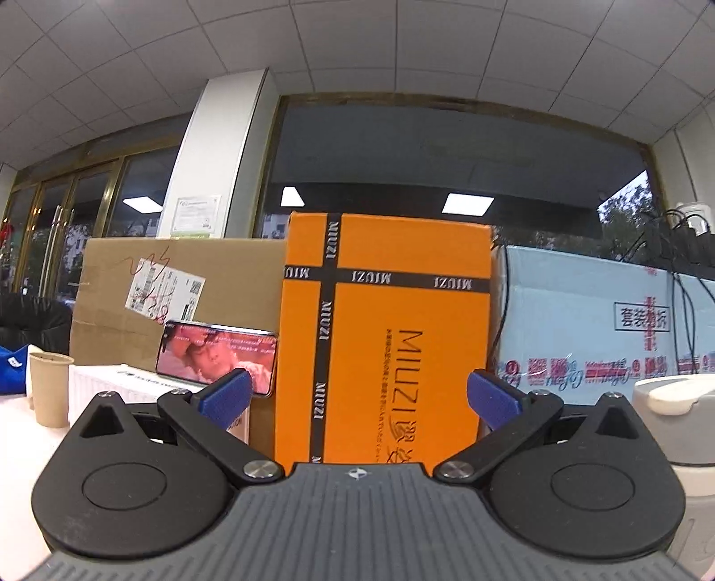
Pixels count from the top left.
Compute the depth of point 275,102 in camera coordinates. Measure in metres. ~2.280 metres.
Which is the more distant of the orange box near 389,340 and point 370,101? Point 370,101.
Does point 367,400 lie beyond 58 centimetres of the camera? No.
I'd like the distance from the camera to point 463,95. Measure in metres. ~2.186 metres.
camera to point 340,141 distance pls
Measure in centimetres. ~299.5 centimetres.
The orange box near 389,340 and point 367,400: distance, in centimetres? ~6.3 centimetres.
